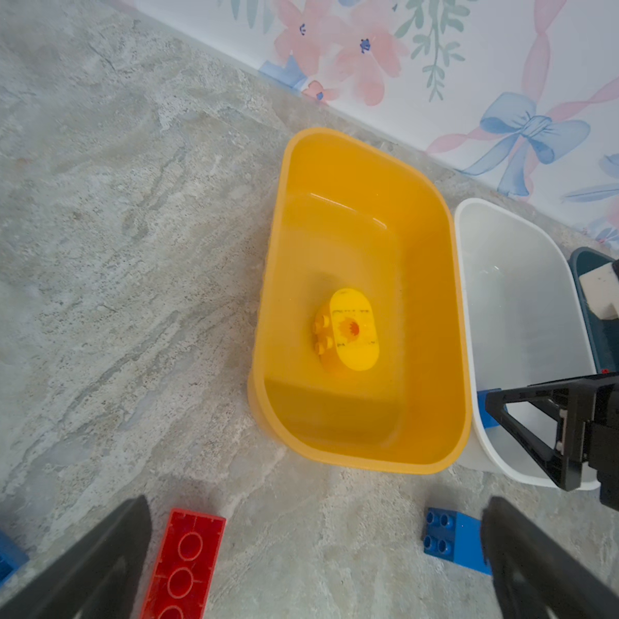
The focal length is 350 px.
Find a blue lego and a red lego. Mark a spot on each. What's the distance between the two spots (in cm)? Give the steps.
Blue lego: at (452, 542), depth ≈ 25.2 cm
Red lego: at (194, 532), depth ≈ 19.9 cm
Difference across the image ≈ 17.4 cm
Depth difference = 25.2 − 19.9 = 5.3 cm
Total distance = √(difference across the image² + depth difference²) = √(17.4² + 5.3²) = 18.2 cm
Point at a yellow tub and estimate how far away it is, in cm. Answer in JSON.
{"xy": [362, 233], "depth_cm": 35.0}
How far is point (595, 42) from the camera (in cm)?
35.8
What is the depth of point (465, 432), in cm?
24.2
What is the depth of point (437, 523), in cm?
27.1
